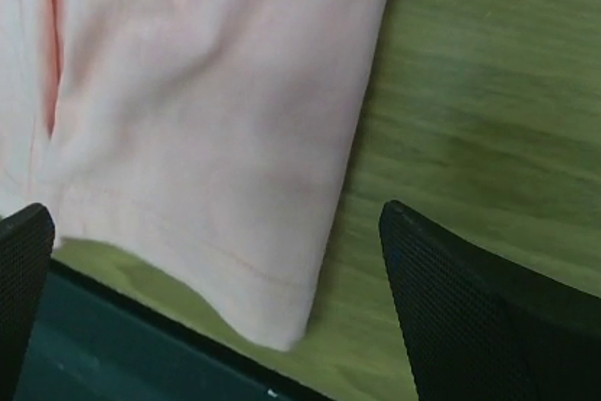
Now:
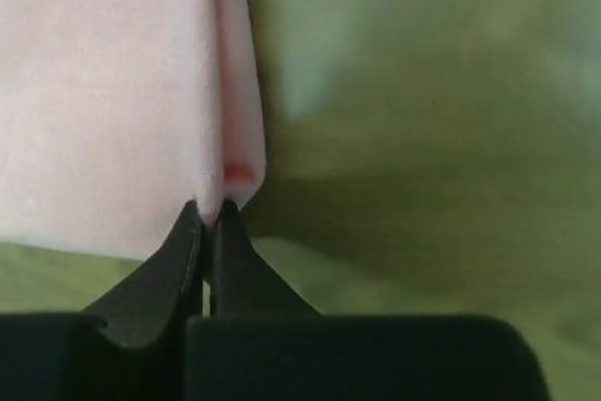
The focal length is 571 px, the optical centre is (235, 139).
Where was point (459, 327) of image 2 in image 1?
on the gripper
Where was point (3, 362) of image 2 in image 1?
on the gripper
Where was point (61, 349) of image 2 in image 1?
on the gripper
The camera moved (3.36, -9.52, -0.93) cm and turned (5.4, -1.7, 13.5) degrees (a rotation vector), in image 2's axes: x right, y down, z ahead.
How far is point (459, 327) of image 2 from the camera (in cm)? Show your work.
In image 1: it moves with the camera, so can't triangulate
Depth by eye ≈ 3.4 cm
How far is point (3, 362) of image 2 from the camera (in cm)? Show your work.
In image 1: it moves with the camera, so can't triangulate
Depth by eye ≈ 3.2 cm
